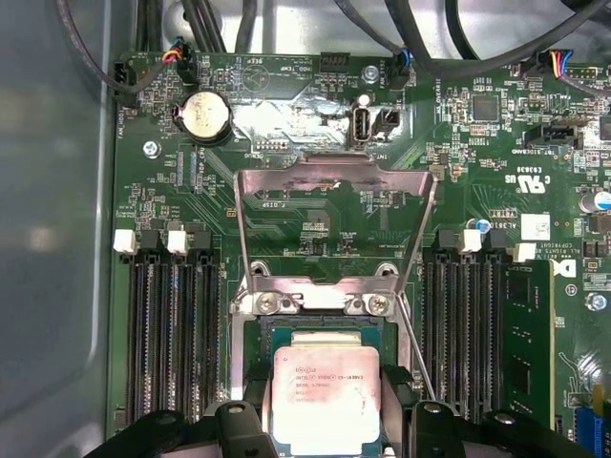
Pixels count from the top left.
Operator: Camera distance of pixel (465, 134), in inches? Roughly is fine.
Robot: roughly 7 inches
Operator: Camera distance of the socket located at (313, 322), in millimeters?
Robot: roughly 158 millimeters
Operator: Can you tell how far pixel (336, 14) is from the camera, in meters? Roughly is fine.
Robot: roughly 0.18 meters
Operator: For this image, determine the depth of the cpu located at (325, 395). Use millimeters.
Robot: roughly 149 millimeters
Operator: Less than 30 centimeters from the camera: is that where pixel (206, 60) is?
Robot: yes
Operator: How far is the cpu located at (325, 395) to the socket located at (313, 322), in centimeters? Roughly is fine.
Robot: roughly 3 centimeters
